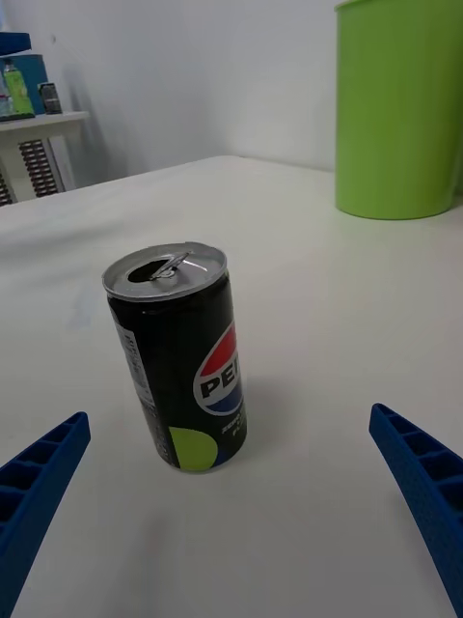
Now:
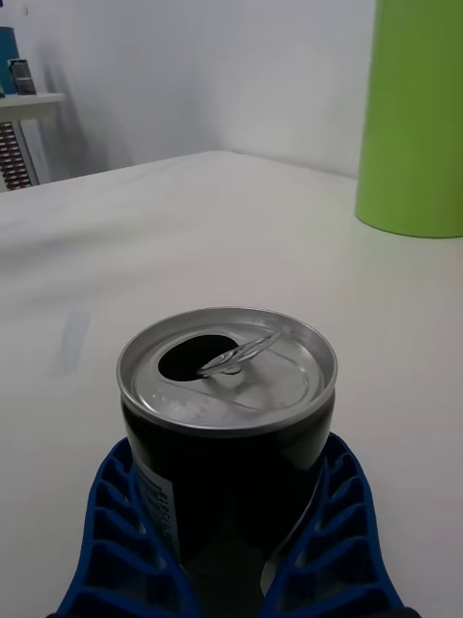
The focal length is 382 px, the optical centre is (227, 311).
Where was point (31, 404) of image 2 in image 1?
[53, 344]
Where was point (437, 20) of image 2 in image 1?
[379, 37]
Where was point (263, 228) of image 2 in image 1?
[251, 218]
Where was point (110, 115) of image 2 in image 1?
[129, 128]
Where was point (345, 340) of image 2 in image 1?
[299, 297]
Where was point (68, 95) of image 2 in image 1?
[91, 112]
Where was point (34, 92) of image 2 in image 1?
[60, 111]
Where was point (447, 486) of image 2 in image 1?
[348, 385]
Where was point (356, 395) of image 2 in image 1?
[297, 332]
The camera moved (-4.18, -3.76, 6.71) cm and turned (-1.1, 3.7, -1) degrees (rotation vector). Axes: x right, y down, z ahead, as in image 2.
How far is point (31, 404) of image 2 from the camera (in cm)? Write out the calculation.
Same point in image 1: (53, 344)
Lens distortion: small
Corrected for the turn = (53, 344) rotated by (1.1, -3.7, 1) degrees = (22, 334)
Shift in y = 334 − 404 = -70 px
Pixels from centre = 334 − 311 = 23 px
Depth = (focal length × move down − pixels from centre × move ahead) ÷ shift = (382 × (-3.76) − 23 × 6.71) ÷ (-70) = (-1436.32 − 154.33) ÷ (-70) = -1590.65 ÷ (-70) = 22.7 cm
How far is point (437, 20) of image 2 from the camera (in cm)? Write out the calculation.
Same point in image 1: (379, 37)
Lens distortion: too large to triangulate
Estimated depth ≈ 31.0 cm
